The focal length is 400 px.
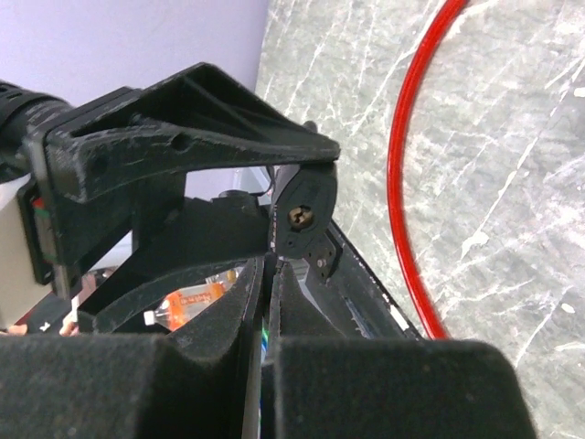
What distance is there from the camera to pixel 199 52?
0.663 meters

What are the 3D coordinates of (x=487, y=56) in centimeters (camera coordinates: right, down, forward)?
(15.0, -12.6, 30.5)

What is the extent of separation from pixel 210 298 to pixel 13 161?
83.4cm

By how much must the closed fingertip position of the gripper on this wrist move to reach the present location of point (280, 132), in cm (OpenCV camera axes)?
(0.2, -6.0, 4.1)

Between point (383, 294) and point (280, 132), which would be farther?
point (383, 294)

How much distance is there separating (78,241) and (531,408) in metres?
0.335

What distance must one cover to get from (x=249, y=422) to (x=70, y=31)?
2.213 ft

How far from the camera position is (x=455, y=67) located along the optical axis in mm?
332

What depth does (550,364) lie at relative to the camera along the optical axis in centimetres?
28.7

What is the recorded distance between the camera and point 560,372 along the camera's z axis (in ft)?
0.922

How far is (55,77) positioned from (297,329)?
0.683 metres

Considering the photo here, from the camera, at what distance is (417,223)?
0.392 m

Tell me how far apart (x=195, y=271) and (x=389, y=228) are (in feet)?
0.901

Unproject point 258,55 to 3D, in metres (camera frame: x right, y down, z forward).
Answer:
(-0.061, -0.291, 0.699)

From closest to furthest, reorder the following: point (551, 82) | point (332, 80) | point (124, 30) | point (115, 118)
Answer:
1. point (115, 118)
2. point (551, 82)
3. point (332, 80)
4. point (124, 30)

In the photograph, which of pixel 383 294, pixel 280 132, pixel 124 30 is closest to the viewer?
pixel 280 132

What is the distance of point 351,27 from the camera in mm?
451

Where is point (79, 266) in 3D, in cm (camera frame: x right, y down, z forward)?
(-9.4, 2.1, 17.4)

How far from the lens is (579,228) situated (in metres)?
0.260

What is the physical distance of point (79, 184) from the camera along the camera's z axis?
0.126 meters

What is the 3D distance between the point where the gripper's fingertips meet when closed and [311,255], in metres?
0.424

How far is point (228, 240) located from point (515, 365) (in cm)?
25.2

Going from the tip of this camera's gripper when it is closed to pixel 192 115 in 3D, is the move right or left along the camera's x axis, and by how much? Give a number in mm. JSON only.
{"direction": "left", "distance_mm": 38}

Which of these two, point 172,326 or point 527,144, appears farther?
point 172,326

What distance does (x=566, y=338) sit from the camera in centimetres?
27.5

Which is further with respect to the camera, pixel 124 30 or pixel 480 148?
pixel 124 30

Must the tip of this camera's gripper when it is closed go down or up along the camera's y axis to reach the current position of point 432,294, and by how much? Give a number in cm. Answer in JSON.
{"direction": "down", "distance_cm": 5.4}
